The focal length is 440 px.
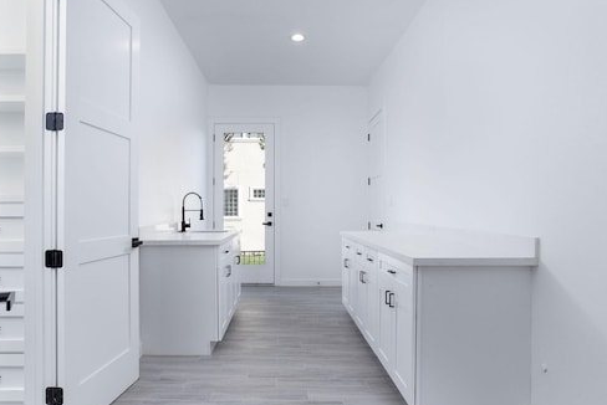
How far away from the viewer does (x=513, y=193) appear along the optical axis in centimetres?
222

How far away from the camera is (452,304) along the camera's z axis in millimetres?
2010

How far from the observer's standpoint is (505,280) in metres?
2.03

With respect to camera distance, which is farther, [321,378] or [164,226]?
[164,226]

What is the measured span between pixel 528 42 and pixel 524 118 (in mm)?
352

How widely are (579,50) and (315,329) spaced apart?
2.78 m

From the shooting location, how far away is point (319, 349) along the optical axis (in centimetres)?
320

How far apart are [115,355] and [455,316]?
5.80 feet

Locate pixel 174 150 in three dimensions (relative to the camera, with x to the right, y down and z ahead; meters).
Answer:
(-1.22, -0.48, 4.16)

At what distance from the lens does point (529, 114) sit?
2.09 metres

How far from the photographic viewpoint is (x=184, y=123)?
4.56 meters

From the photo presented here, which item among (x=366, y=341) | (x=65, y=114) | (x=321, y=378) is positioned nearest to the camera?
(x=65, y=114)

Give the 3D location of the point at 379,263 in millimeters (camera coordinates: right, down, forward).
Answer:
(474, 384, 2729)

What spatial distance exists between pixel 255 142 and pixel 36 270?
4276 mm

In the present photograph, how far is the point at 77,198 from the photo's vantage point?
2.00 metres

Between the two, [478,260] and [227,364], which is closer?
[478,260]

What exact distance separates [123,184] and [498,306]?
204 cm

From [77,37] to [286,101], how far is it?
4.09 metres

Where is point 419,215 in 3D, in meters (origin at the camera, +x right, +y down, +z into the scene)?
(0.99, 0.11, 3.78)

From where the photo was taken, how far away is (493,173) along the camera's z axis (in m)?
2.44

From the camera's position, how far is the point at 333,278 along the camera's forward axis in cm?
592

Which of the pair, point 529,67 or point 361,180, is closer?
point 529,67

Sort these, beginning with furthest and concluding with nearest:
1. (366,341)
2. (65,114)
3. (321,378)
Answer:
(366,341), (321,378), (65,114)
